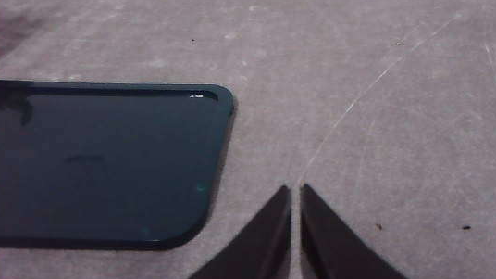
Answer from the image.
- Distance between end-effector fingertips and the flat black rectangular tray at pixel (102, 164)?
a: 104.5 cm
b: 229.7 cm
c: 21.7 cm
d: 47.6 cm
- c: 21.7 cm
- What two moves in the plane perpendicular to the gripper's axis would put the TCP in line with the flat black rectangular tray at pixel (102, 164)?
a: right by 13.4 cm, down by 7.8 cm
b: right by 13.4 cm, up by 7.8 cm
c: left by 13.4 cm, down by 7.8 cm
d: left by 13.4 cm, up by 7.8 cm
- c: left by 13.4 cm, down by 7.8 cm
